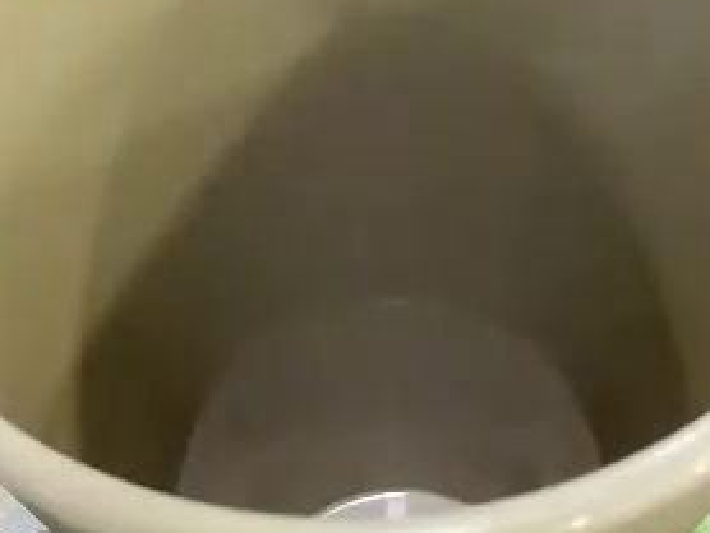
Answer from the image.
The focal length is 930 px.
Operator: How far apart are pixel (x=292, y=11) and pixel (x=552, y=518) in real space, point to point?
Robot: About 0.085 m.
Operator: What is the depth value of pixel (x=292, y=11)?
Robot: About 0.119 m.
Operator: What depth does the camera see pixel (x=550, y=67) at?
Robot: About 0.118 m.
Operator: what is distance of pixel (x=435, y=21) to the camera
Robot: About 0.121 m.
